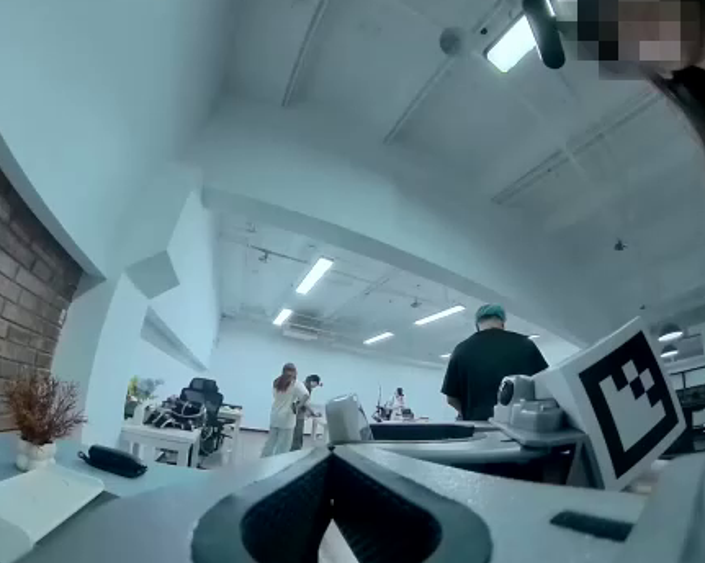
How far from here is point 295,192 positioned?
1.535 metres

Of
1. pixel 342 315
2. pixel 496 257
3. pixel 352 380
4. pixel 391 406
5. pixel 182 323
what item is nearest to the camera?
pixel 182 323

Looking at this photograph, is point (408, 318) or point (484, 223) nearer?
point (484, 223)

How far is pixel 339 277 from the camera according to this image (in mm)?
3938

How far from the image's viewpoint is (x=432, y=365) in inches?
192.82

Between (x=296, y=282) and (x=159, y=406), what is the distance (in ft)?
9.957

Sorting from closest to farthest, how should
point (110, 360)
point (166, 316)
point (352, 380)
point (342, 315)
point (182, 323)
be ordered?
point (110, 360) < point (166, 316) < point (182, 323) < point (352, 380) < point (342, 315)

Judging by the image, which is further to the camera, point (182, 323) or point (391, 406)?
point (391, 406)

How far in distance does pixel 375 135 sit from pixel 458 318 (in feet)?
13.164

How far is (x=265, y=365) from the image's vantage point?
4.160 metres

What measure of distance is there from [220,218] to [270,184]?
1678 millimetres

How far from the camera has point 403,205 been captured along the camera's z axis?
196.9cm

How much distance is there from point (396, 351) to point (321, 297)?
183.6cm

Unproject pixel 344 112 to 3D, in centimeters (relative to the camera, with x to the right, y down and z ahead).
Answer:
(-4.4, -145.5, 198.3)

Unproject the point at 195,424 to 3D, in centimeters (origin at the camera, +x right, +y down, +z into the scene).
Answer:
(-103.0, 91.4, 125.1)

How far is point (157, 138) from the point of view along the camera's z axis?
936 mm

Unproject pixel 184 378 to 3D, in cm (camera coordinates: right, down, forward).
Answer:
(-254.5, 140.2, 302.9)

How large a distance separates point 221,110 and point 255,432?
15.245ft

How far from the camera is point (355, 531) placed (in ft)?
0.222

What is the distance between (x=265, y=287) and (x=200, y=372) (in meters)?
1.937

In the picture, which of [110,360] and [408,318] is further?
[408,318]

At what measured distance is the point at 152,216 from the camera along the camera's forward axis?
957 mm

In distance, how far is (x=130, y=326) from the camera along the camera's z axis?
93.2 cm
